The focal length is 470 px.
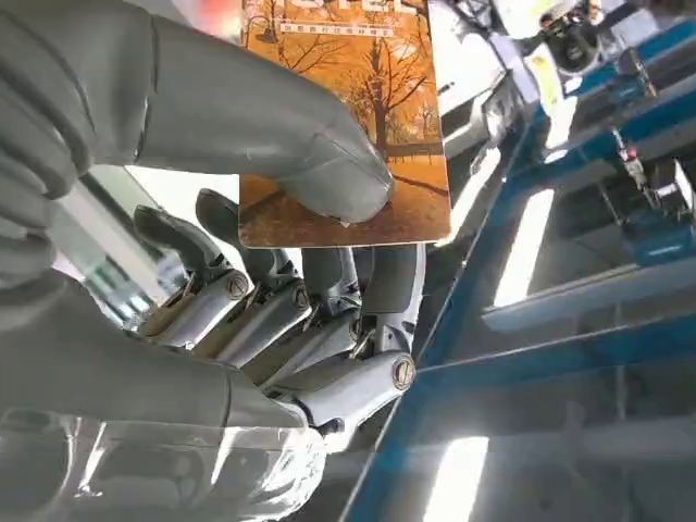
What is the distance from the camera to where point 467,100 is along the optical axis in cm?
766.1

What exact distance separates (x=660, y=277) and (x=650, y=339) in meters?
0.403

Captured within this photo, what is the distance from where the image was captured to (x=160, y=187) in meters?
3.426

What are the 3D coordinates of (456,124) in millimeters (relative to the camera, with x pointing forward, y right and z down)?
(8026, 1870, -2355)

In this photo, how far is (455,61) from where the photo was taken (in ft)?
24.124

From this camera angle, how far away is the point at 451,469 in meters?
2.028

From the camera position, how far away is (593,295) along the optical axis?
91.43 inches

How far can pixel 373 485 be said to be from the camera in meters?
2.195

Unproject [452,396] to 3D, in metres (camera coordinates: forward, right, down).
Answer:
(2.638, 0.598, 0.770)

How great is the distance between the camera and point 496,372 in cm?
237.3

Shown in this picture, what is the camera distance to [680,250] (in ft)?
5.994
